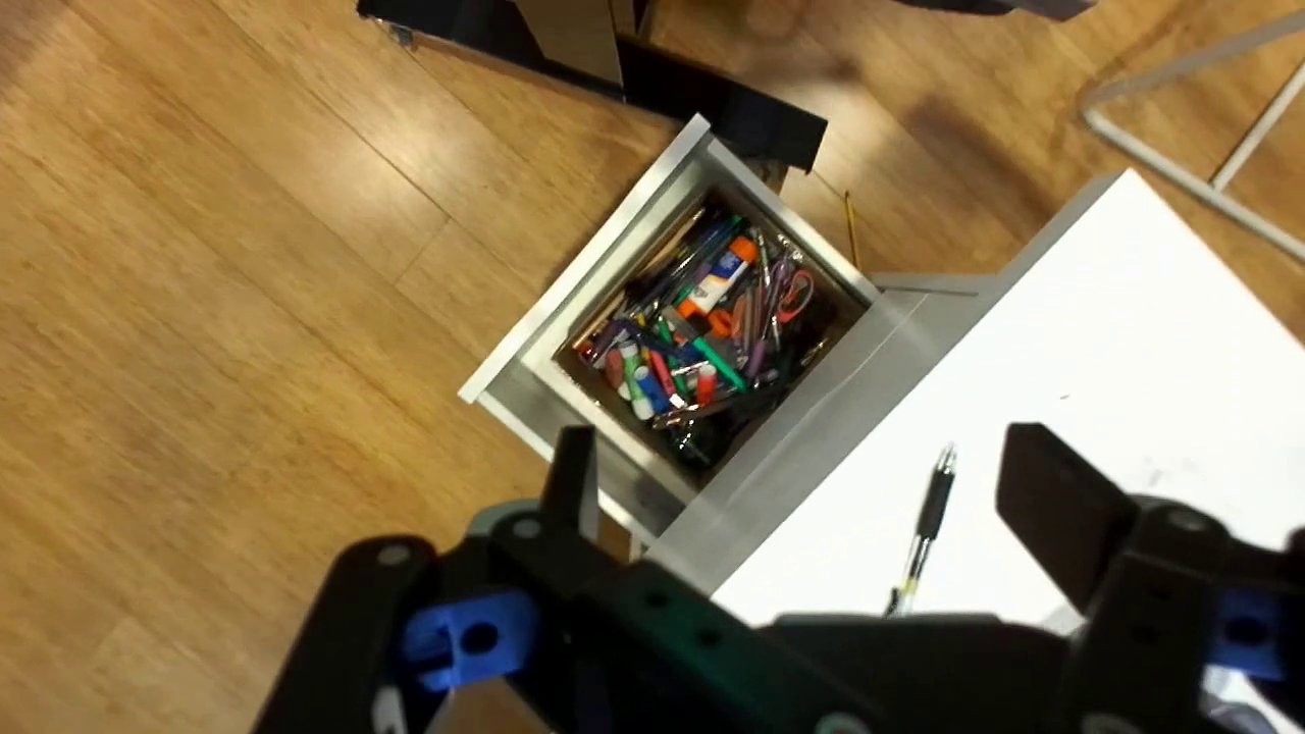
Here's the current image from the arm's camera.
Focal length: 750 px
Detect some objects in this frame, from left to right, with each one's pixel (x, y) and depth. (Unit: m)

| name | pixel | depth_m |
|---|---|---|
| open drawer | [523, 381] | 0.790 |
| glue stick | [732, 263] | 0.727 |
| red scissors | [798, 293] | 0.730 |
| black pen | [932, 512] | 0.413 |

